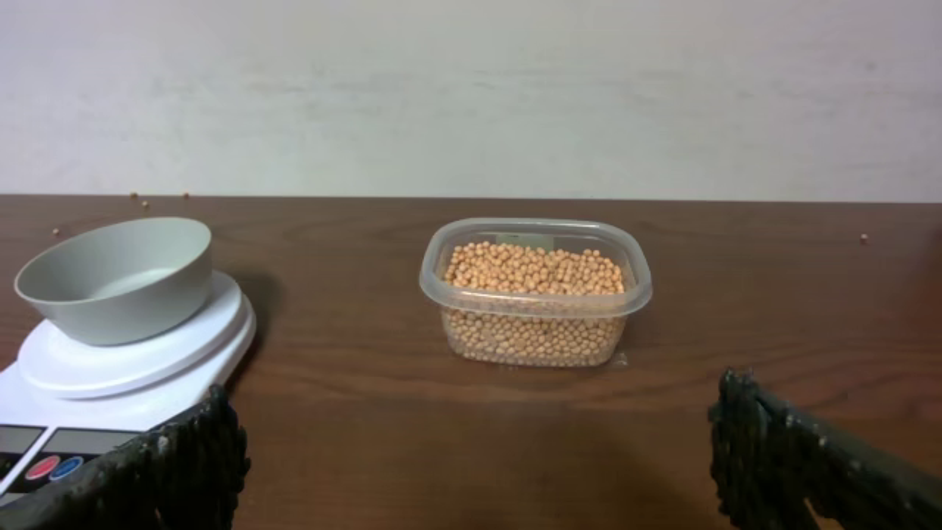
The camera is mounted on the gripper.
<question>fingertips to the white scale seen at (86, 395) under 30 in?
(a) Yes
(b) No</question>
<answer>a</answer>
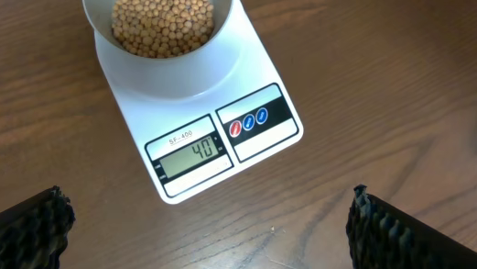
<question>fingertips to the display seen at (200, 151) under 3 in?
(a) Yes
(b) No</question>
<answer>b</answer>
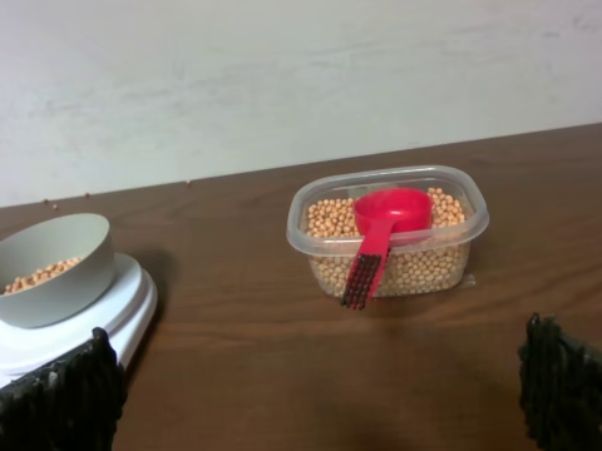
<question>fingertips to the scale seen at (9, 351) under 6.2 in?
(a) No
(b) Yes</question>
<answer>a</answer>
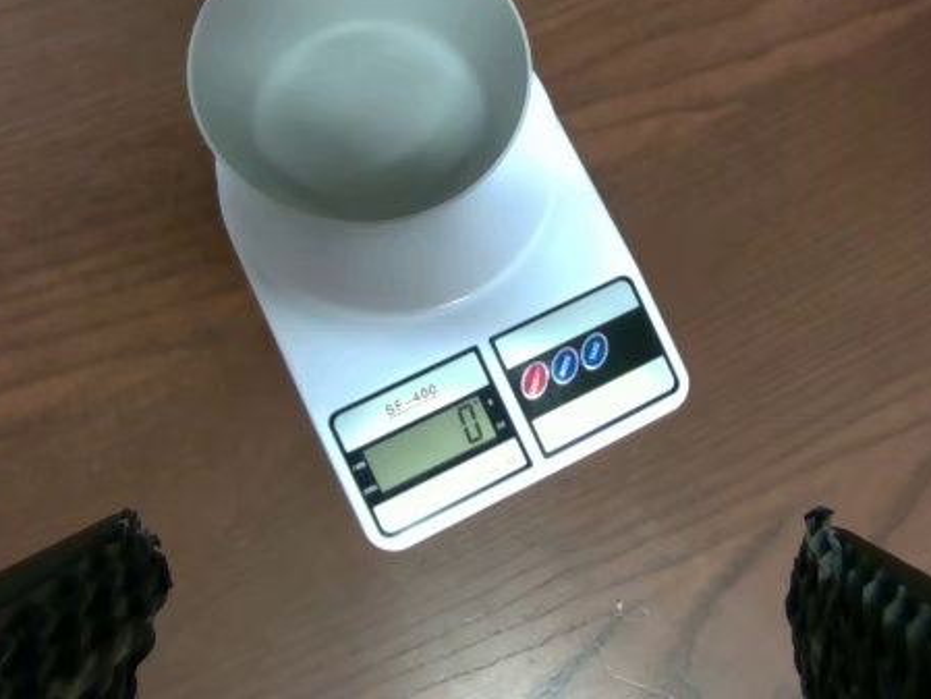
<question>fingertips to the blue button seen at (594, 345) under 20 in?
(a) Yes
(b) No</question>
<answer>a</answer>
